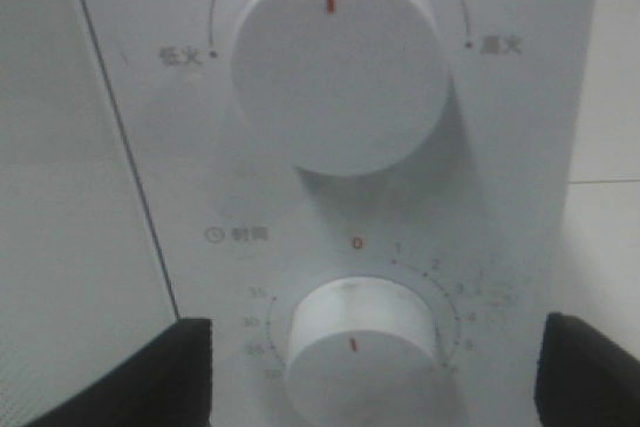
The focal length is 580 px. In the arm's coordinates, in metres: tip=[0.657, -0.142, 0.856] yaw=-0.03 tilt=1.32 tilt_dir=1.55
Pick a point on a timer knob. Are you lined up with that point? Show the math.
Timer knob: at (358, 340)
Spot straight below the gripper: below the picture
Gap right in the picture: about -0.004 m
Gap up in the picture: about 0.008 m
Picture right, in the arm's axes = (cos(yaw), sin(yaw)) = (cos(-0.03), sin(-0.03)) = (1.000, -0.030)
Picture up, in the arm's axes = (-sin(yaw), cos(yaw)) = (0.030, 1.000)
Move = gap right * picture right + gap up * picture up = -0.004 * (1.000, -0.030) + 0.008 * (0.030, 1.000) = (-0.004, 0.008) m
Target = tip + move = (0.657, -0.142) + (-0.004, 0.008) = (0.653, -0.134) m
Length of the move = sqrt((-0.004)^2 + 0.008^2) = 0.009 m
Lined up (within 0.02 m)? 0.009 < 0.02, so yes
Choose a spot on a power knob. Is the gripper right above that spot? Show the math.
Power knob: at (341, 65)
Spot straight below the gripper: below the picture
Gap right in the picture: about -0.006 m
Gap up in the picture: about 0.012 m
Picture right, in the arm's axes = (cos(yaw), sin(yaw)) = (cos(-0.03), sin(-0.03)) = (1.000, -0.030)
Picture up, in the arm's axes = (-sin(yaw), cos(yaw)) = (0.030, 1.000)
Move = gap right * picture right + gap up * picture up = -0.006 * (1.000, -0.030) + 0.012 * (0.030, 1.000) = (-0.006, 0.012) m
Target = tip + move = (0.657, -0.142) + (-0.006, 0.012) = (0.651, -0.130) m
Length of the move = sqrt((-0.006)^2 + 0.012^2) = 0.013 m
Lined up (within 0.02 m)? 0.013 < 0.02, so yes
